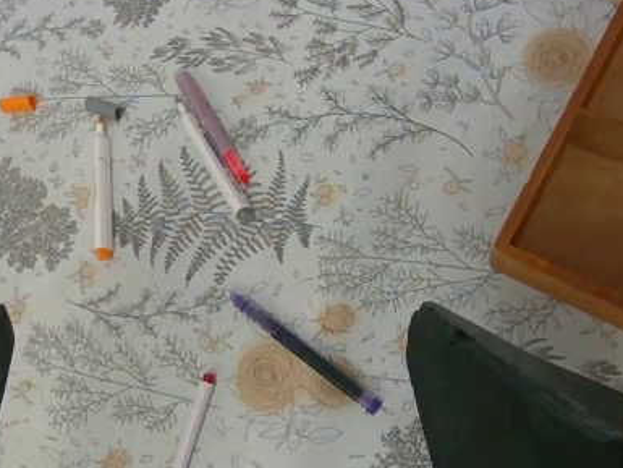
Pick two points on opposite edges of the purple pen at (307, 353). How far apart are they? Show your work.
Real size ≈ 11.6 cm
Endpoints: (230, 294), (379, 408)
Size in the image = √((379 - 230)² + (408 - 294)²) = 188 px
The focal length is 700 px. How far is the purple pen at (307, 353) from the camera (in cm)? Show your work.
Depth = focal length · real size / size in the image = 700 · 11.6 / 188 = 43.2 cm
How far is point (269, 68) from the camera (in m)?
0.496
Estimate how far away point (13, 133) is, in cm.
56.2
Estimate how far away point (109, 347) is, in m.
0.484
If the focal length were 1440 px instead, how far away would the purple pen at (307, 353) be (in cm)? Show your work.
Depth = focal length · real size / size in the image = 1440 · 11.6 / 188 = 88.9 cm
